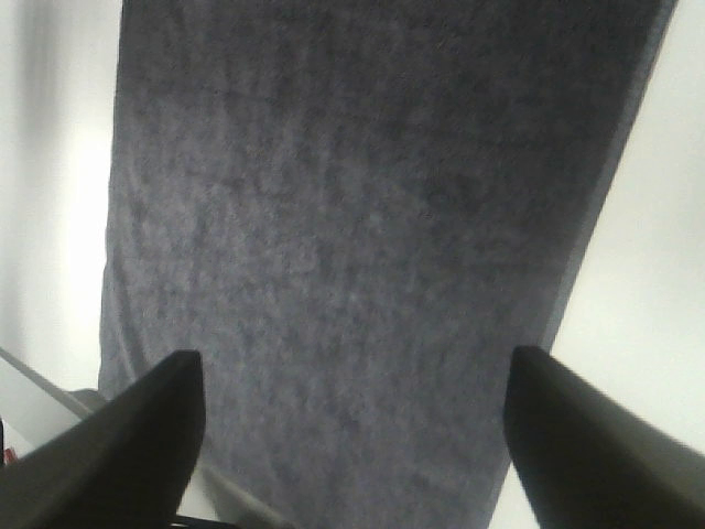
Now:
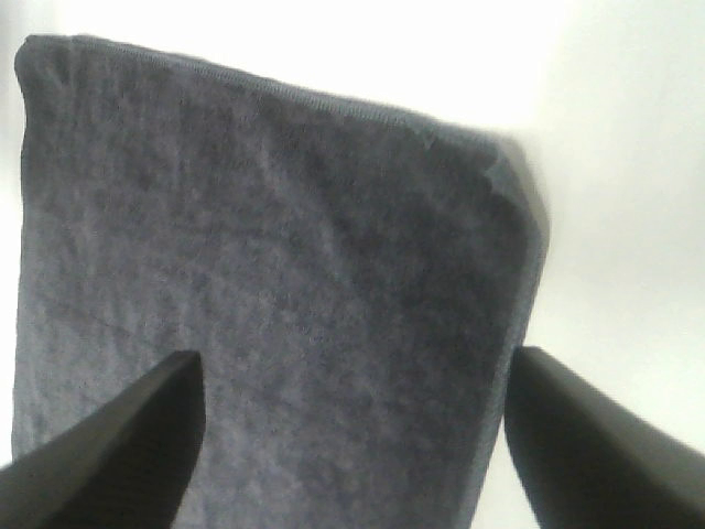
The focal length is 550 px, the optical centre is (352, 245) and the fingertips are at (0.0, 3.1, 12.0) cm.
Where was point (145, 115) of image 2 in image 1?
out of view
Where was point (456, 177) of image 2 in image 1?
out of view
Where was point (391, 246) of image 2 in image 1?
out of view
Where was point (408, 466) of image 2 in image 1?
[543, 157]
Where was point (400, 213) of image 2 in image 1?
out of view
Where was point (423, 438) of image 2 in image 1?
[563, 124]
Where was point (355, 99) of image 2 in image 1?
out of view
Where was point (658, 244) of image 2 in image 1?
out of view
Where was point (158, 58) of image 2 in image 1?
out of view
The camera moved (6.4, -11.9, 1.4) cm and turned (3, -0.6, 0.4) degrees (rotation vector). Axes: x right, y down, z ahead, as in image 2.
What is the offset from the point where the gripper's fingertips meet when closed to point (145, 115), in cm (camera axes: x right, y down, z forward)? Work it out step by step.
Same point in image 1: out of view, so can't triangulate
Depth by eye: about 28.4 cm
Right of the camera = (x - centre x) * depth / focal length = (145 - 352) * 28.4 / 550 = -10.7 cm
Down from the camera = (y - centre y) * depth / focal length = (115 - 245) * 28.4 / 550 = -6.7 cm
From the fingertips = (right, down, depth) - fingertips = (-10.7, -6.7, 28.4) - (0.0, 3.1, 12.0) = (-10.7, -9.8, 16.4) cm
Between the fingers? no
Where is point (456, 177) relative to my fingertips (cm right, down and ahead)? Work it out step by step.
Same point in image 1: out of view, so can't triangulate
Depth by eye: about 21.4 cm
Right of the camera = (x - centre x) * depth / focal length = (456 - 352) * 21.4 / 550 = 4.0 cm
Down from the camera = (y - centre y) * depth / focal length = (177 - 245) * 21.4 / 550 = -2.6 cm
From the fingertips = (right, down, depth) - fingertips = (4.0, -2.6, 21.4) - (0.0, 3.1, 12.0) = (4.0, -5.7, 9.4) cm
Between the fingers? no
